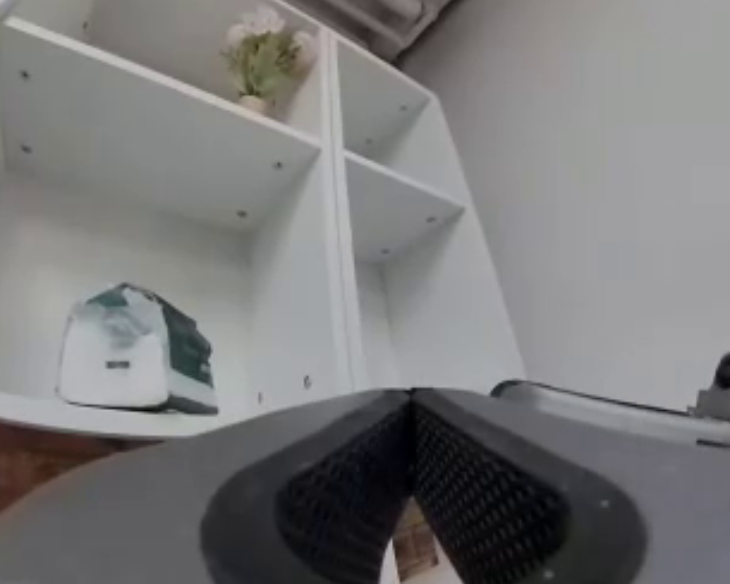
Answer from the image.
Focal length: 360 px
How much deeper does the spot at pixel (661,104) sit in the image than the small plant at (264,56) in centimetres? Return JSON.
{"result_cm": 10.8}
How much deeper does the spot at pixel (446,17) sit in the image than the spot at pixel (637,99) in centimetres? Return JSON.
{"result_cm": 55.3}
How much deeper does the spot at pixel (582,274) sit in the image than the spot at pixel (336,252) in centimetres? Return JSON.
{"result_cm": 35.3}
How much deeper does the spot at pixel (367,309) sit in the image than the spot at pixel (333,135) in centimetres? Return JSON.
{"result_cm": 24.8}
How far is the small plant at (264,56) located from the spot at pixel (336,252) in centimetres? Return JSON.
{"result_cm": 34.9}
